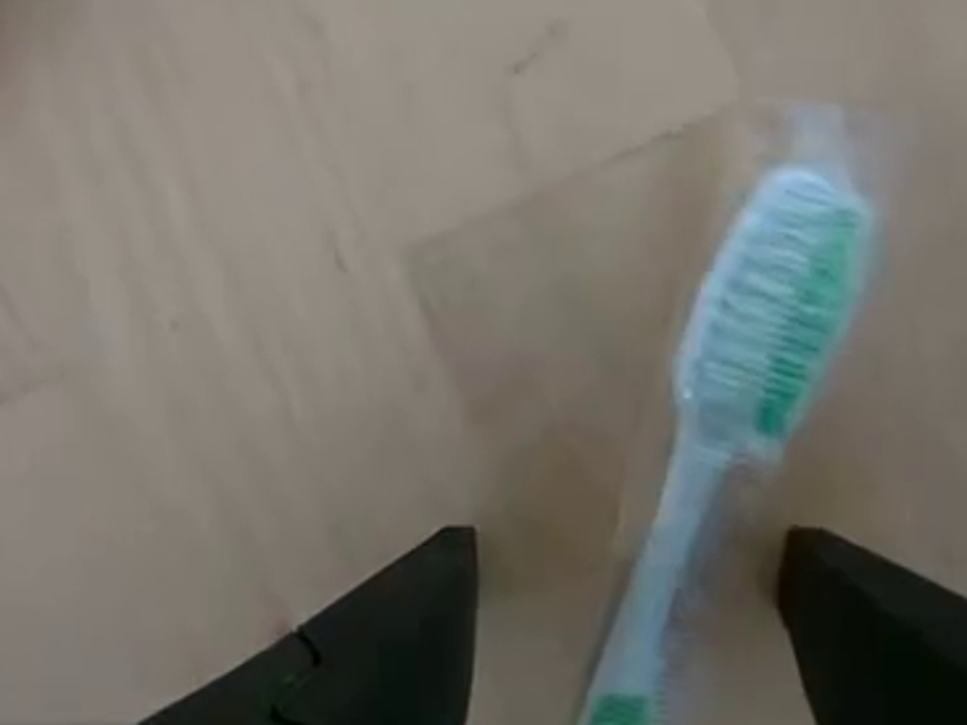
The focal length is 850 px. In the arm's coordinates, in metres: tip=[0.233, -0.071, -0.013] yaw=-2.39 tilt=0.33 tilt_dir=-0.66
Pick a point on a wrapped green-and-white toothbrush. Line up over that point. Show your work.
Wrapped green-and-white toothbrush: at (760, 304)
Spot straight below the gripper: (630, 560)
Gap right in the picture ≈ 0.014 m
Gap up in the picture ≈ 0.032 m
Picture right, in the arm's axes = (cos(yaw), sin(yaw)) = (cos(-2.39), sin(-2.39)) = (-0.731, -0.683)
Picture up, in the arm's axes = (-sin(yaw), cos(yaw)) = (0.683, -0.731)
Move = gap right × picture right + gap up × picture up = 0.014 × (-0.731, -0.683) + 0.032 × (0.683, -0.731) = (0.012, -0.033) m
New position = tip + move = (0.233, -0.071) + (0.012, -0.033) = (0.245, -0.104) m
Length of the move = √(0.012² + (-0.033)²) = 0.035 m
Lined up before the move (within 0.02 m)? 0.035 ≥ 0.02, so no
